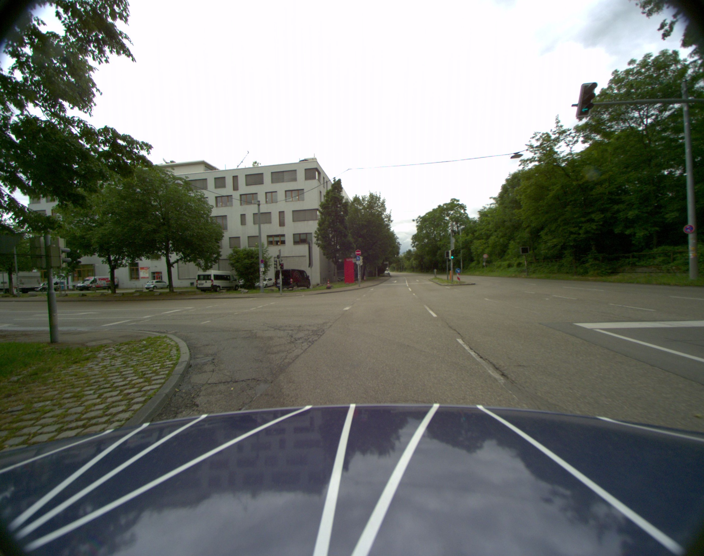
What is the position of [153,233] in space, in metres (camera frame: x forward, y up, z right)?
(24.04, 4.63, -19.43)

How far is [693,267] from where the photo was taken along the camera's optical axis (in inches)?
483

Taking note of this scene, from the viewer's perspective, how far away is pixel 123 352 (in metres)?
6.30

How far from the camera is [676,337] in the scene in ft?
16.4

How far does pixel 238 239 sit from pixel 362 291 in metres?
31.6

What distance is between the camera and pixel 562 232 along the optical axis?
20.9 meters

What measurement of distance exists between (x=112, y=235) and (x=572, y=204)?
140ft

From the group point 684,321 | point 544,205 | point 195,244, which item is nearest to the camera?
point 684,321

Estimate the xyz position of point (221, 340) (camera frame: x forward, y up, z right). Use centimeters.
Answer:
(733, -177, -392)

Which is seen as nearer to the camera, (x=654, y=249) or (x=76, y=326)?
(x=76, y=326)

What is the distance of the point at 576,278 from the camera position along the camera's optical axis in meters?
19.8

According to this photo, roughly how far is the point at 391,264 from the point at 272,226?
42288 millimetres

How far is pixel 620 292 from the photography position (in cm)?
1189

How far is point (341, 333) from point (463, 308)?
5338mm

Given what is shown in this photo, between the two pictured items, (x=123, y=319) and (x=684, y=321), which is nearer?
(x=684, y=321)

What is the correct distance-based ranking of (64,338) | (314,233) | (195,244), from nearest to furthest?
(64,338) → (195,244) → (314,233)

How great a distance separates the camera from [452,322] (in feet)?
24.1

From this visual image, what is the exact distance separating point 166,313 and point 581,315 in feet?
63.3

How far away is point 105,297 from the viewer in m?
27.6

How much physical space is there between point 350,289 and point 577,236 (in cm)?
1858

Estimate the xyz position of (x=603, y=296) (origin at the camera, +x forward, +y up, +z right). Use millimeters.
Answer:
(10984, -697, 11093)

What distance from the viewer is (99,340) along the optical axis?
8284mm
